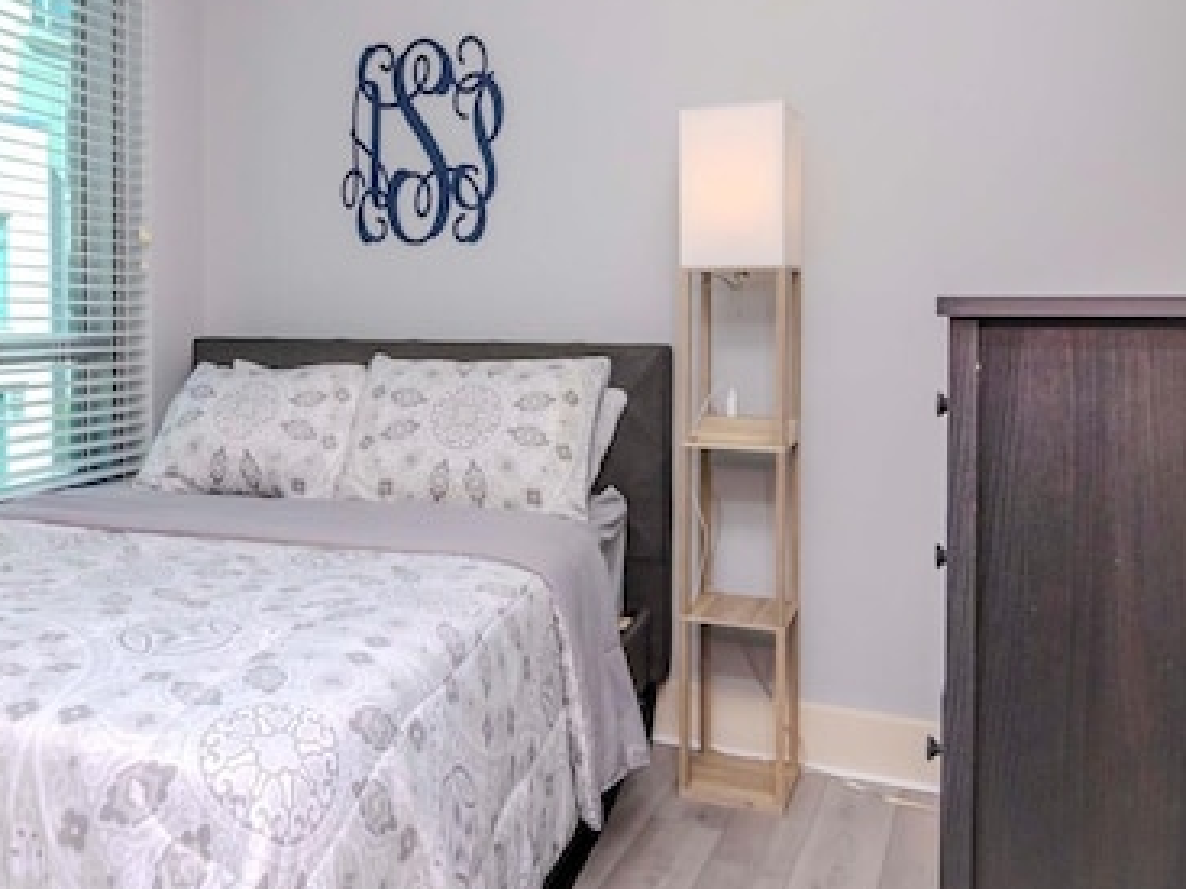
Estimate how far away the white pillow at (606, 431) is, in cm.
266.0
